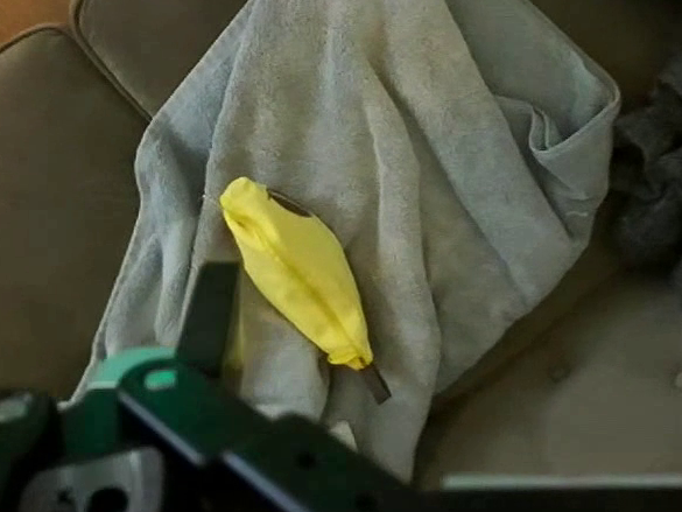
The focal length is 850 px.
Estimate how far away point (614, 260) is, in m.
0.84
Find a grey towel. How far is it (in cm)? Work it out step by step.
Pixel: (388, 92)
Opposite edges: (176, 91), (511, 322)
Apparent size = √((511 - 176)² + (322 - 91)²) = 407 px
Physical size ≈ 38.4 cm
Distance = focal length · physical size / apparent size = 850 · 38.4 / 407 = 80.2 cm
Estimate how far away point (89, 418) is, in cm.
11.4
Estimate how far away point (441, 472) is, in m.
0.84
